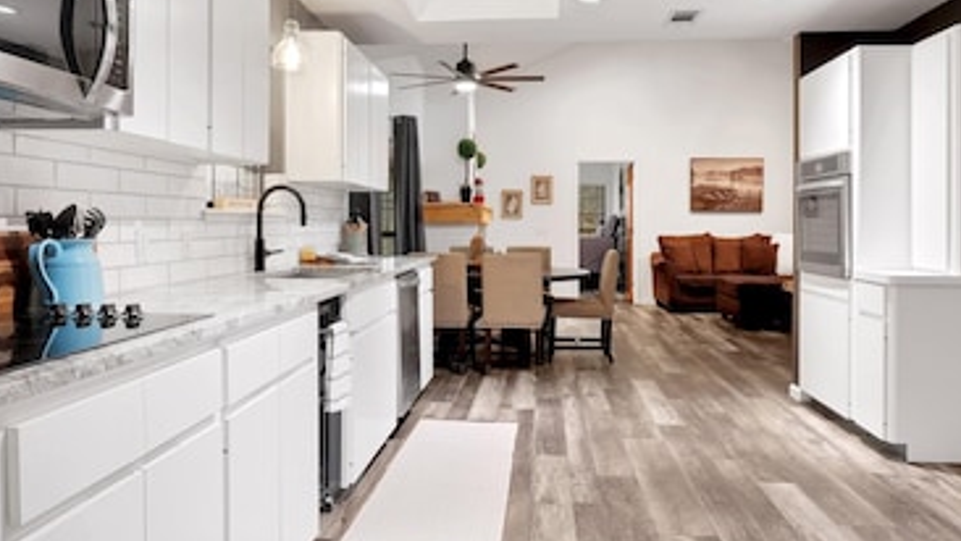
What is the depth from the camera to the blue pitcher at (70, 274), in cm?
184.2
